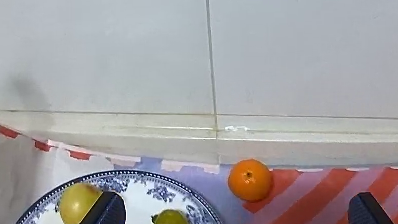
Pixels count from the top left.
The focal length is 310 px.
**Question:** How wide is the round orange at (x=250, y=180) from the gripper's point of view?
A) 43 millimeters
B) 28 millimeters
**Answer:** A

**Question:** What's the camera depth reading for the round orange at (x=250, y=180)?
A) 277 millimeters
B) 470 millimeters
**Answer:** A

